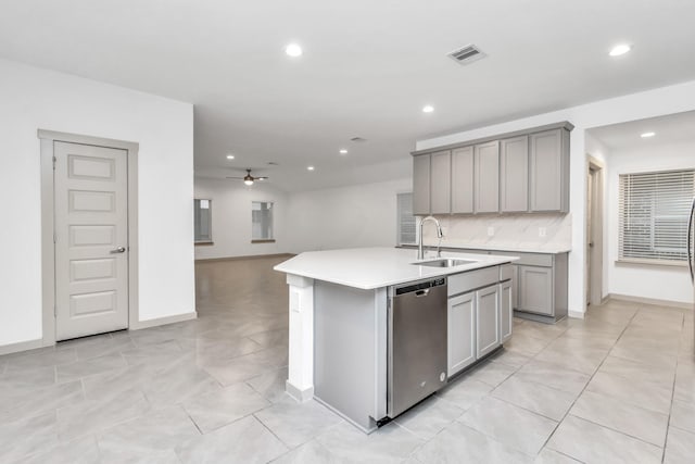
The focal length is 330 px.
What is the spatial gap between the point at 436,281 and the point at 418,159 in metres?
3.81

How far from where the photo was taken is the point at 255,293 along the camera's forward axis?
573 cm

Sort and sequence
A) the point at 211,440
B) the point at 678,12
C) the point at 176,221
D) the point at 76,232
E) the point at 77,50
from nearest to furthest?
the point at 211,440 → the point at 678,12 → the point at 77,50 → the point at 76,232 → the point at 176,221

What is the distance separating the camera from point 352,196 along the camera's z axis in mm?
10352

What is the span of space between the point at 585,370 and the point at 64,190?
198 inches

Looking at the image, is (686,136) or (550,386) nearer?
(550,386)

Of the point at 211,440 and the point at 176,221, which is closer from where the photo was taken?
the point at 211,440

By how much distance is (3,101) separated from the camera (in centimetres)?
306

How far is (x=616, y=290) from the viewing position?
5262 mm

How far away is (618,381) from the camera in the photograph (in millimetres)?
2512

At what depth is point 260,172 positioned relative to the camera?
9.68 metres

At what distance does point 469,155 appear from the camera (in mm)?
4926

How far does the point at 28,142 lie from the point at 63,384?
2266 millimetres

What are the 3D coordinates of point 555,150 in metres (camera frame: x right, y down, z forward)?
(2.58, -1.01, 4.14)

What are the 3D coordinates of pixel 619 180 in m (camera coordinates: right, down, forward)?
(4.24, -0.80, 5.22)

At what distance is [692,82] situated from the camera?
11.3ft

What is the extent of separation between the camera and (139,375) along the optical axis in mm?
2619

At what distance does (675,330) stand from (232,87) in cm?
556

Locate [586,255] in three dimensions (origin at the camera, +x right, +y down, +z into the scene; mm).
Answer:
(3283, 328, 4586)

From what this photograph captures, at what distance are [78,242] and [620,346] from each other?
18.1 ft

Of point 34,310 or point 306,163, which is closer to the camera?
point 34,310

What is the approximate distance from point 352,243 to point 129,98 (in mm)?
7408

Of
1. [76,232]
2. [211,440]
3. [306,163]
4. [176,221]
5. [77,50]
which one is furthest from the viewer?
[306,163]
